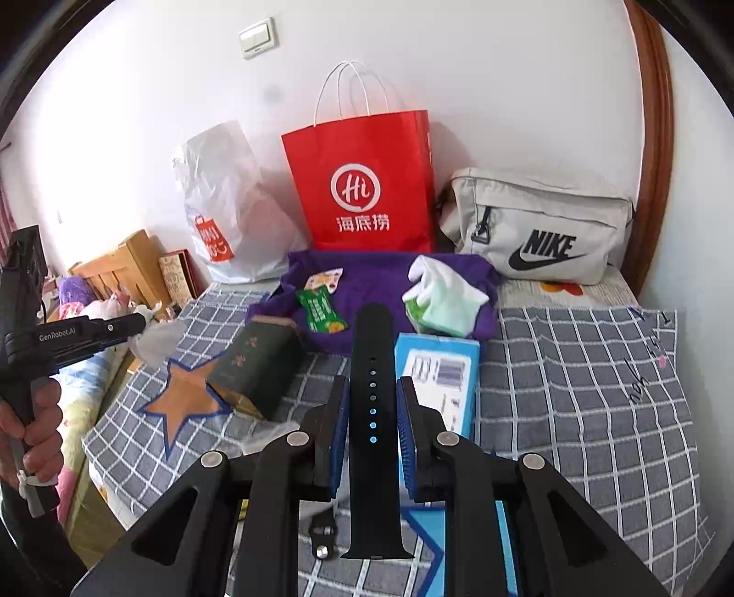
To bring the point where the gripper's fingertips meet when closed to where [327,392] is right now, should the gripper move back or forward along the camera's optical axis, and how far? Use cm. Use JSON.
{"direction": "forward", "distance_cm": 20.3}

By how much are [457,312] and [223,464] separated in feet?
1.050

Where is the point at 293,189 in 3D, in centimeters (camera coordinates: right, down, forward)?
(-17.6, -27.3, 57.3)

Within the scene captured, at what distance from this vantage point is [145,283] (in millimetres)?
771

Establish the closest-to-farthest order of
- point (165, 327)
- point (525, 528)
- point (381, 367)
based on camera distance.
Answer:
point (525, 528) → point (381, 367) → point (165, 327)

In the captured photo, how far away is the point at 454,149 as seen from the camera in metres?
0.453

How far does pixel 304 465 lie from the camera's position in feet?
0.235

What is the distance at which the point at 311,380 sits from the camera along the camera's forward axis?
350 millimetres

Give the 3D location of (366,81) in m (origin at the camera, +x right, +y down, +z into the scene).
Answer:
(-0.011, -0.428, 0.396)

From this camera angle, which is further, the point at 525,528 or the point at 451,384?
the point at 451,384

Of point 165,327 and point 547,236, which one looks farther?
point 547,236

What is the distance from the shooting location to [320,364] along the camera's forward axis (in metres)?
0.367

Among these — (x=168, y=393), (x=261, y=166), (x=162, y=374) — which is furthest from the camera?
(x=261, y=166)

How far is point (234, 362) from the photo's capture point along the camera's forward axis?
306 mm

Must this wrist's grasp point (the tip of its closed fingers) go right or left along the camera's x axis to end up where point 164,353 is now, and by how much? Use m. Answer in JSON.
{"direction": "left", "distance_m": 0.177}

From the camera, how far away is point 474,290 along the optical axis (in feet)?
1.196

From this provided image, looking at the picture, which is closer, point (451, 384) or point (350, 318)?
point (451, 384)

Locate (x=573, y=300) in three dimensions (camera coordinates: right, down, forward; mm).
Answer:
(328, -20, 378)

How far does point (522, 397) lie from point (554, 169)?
0.441 m

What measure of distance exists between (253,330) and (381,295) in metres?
0.206

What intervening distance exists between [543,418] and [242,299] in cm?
52.8

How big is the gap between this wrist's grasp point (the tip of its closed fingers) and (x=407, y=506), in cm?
16.9

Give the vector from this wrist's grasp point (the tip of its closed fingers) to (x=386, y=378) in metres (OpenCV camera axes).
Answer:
(0.005, -0.009, -0.011)

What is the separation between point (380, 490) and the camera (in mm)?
87

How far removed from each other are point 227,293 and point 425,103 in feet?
1.777

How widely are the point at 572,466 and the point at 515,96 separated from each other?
56.8cm

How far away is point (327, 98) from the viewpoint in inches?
16.89
